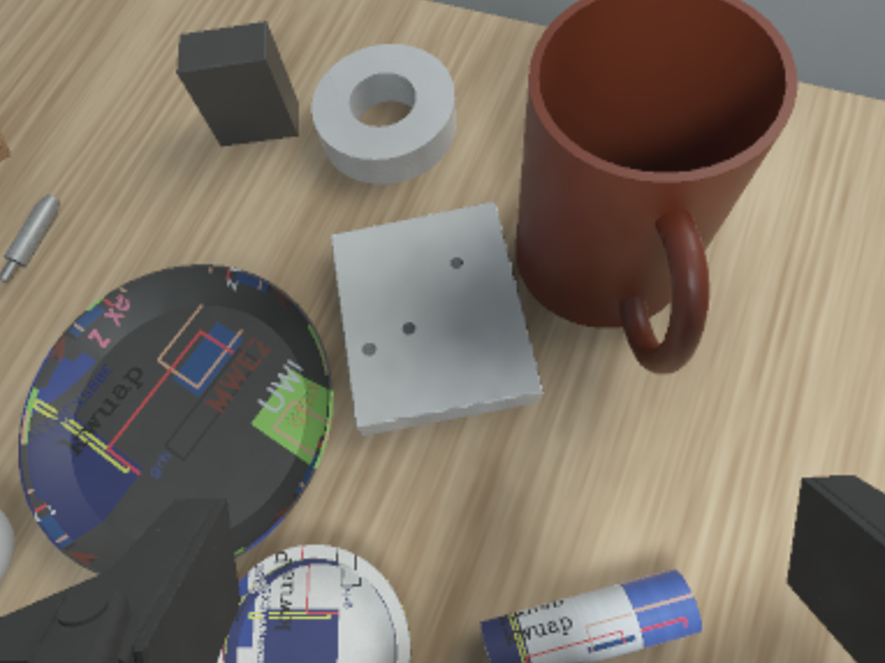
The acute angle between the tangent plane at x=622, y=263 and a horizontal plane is 90 deg.
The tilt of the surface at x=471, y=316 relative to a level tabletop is 0 deg.
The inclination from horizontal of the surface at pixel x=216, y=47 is 0 deg.
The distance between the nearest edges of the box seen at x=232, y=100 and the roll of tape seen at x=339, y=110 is 1.2 centimetres.
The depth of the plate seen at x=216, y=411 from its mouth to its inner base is 1.3 centimetres.
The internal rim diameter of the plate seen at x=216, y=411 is 12.9 centimetres.
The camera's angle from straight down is 22 deg.
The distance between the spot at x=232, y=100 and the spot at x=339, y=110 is 4.9 centimetres.
